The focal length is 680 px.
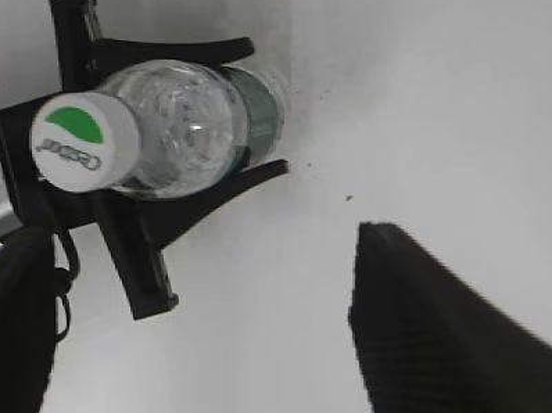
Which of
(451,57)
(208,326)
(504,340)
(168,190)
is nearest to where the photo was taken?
(504,340)

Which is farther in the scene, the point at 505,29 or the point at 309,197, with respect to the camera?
the point at 309,197

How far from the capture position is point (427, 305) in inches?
3.68

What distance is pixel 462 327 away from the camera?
0.09 meters

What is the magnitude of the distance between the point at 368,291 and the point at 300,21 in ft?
0.88

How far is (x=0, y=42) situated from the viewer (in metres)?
0.40

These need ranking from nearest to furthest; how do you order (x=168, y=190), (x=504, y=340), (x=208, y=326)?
(x=504, y=340), (x=168, y=190), (x=208, y=326)

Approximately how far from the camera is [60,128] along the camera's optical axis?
20.4 cm

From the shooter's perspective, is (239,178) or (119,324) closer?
(239,178)

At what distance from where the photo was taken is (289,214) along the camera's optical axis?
0.38m

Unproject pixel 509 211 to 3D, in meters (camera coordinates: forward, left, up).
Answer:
(0.355, -0.115, -0.001)

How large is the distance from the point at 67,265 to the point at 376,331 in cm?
34.4

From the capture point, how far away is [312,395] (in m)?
0.40

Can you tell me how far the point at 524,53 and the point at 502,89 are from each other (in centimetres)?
2.0

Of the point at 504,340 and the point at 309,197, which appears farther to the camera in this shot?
the point at 309,197

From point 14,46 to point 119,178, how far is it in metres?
0.24

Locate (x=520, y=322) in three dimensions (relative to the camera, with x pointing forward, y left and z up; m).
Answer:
(0.367, -0.122, -0.057)

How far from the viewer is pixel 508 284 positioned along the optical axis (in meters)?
0.36

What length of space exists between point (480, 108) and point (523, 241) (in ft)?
0.23

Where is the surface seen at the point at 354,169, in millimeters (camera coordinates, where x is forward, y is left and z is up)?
(369, -42, 20)

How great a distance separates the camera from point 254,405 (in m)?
0.41

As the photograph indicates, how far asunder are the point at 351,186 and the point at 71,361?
214mm

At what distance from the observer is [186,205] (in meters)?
0.30
